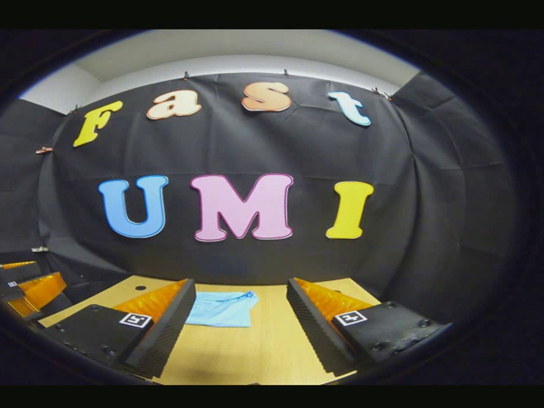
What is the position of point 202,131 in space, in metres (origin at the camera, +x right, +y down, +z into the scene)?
(-0.230, -0.301, 0.603)

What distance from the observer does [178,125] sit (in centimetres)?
58.3

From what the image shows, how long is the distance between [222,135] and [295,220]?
16.66 inches

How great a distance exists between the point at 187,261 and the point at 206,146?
1.599ft

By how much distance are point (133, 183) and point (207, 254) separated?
421 millimetres

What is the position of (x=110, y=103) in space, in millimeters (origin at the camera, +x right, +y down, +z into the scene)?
(-681, -565, 513)

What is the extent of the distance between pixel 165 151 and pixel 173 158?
0.044 meters

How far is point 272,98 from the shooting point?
24.76 inches

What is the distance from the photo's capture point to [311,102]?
65.2cm

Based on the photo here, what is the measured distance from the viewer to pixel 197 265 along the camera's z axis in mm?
647

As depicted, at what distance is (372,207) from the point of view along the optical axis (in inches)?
28.98

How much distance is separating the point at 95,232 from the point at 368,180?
3.910 feet

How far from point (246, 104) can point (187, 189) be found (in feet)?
1.375

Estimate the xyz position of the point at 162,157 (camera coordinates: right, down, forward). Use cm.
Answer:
(-38.0, -20.3, 58.8)

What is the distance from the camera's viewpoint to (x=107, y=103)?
0.508 m

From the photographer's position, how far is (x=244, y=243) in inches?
26.13

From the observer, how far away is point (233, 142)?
2.038 ft

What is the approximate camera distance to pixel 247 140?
2.070 ft
